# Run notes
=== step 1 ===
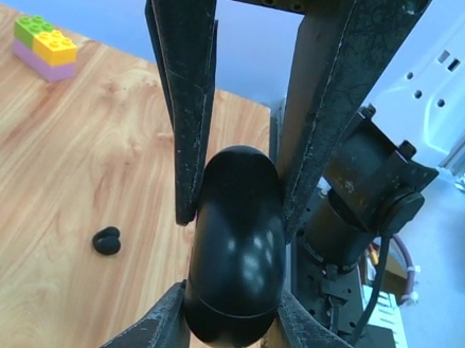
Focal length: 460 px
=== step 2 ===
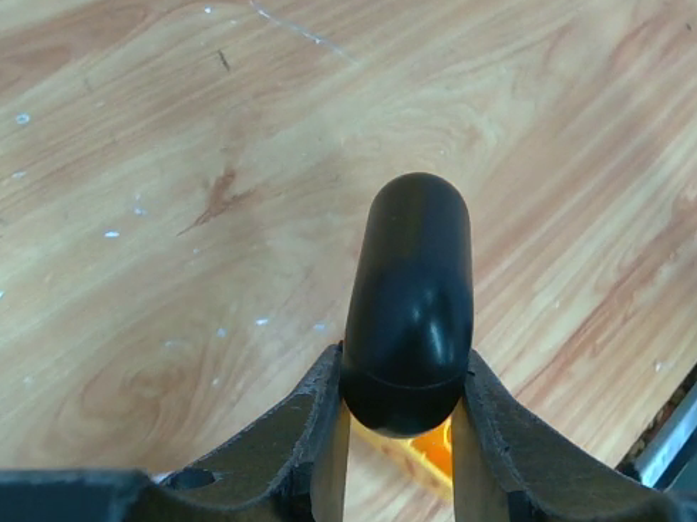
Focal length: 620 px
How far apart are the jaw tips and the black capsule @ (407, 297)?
1.7 inches
